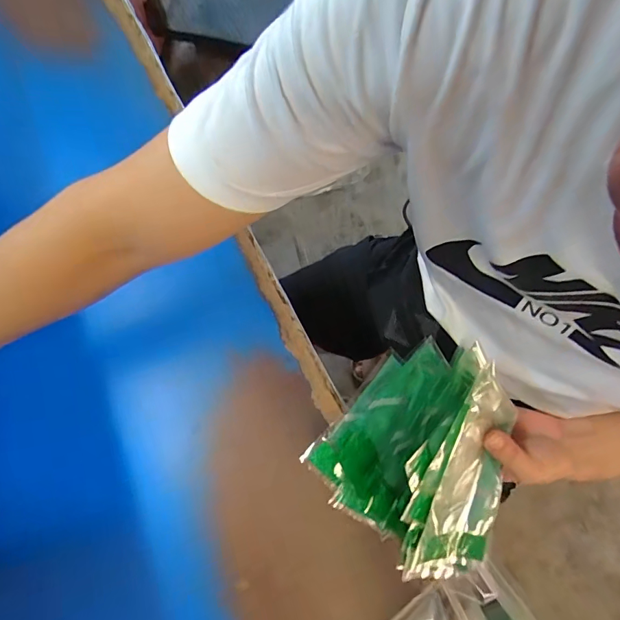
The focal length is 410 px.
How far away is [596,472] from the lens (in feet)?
1.280

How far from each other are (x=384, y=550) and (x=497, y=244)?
29.9 centimetres

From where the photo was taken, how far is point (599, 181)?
21.0 cm

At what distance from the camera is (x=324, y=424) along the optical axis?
415mm

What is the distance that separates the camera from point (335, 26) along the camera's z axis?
0.205m

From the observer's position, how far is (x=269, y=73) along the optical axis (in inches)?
9.29

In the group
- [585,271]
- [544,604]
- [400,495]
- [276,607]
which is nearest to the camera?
[585,271]

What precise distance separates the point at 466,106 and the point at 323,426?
0.313 metres

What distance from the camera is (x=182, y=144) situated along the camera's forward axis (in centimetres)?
25.8

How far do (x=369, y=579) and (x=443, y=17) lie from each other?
43.0 cm

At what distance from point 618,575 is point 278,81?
1.330 meters

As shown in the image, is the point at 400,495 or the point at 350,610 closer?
the point at 400,495

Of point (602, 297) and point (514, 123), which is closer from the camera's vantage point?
point (514, 123)

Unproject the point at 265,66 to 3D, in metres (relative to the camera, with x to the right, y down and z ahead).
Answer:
(-0.026, -0.142, 0.237)

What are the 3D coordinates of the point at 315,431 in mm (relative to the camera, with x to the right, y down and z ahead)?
(5, 125, 417)

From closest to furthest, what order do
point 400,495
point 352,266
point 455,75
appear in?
point 455,75 < point 400,495 < point 352,266

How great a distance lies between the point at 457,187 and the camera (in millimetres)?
269

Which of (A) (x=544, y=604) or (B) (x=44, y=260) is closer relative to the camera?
(B) (x=44, y=260)

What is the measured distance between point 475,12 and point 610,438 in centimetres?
39.7

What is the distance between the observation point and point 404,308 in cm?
58.3

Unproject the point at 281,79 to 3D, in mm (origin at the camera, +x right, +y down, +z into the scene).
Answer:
(-16, -133, 234)

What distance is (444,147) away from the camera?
0.768ft

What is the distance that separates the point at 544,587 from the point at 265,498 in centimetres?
94.5
